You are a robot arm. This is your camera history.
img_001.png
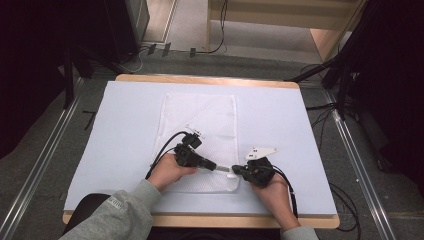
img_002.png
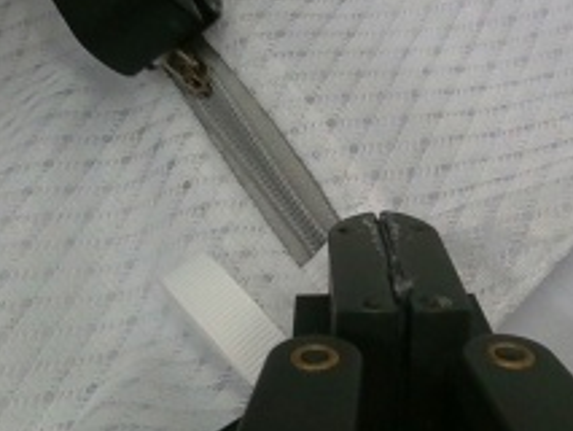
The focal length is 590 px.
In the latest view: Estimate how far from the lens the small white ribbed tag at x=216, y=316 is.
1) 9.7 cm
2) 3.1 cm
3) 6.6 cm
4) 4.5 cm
1) 9.7 cm
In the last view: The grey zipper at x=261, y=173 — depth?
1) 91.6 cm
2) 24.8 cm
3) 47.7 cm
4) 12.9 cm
4) 12.9 cm
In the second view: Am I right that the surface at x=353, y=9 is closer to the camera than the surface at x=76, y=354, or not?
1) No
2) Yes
1) No
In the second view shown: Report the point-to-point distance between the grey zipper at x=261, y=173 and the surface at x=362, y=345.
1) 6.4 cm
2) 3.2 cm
1) 6.4 cm
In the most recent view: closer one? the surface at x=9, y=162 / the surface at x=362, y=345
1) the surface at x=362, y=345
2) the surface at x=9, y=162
1) the surface at x=362, y=345
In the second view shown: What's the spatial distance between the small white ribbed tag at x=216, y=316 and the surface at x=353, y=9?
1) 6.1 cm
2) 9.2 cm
2) 9.2 cm
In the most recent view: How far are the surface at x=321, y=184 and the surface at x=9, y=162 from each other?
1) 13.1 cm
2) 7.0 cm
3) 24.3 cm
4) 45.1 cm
2) 7.0 cm
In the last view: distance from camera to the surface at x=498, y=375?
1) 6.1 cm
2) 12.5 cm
1) 6.1 cm
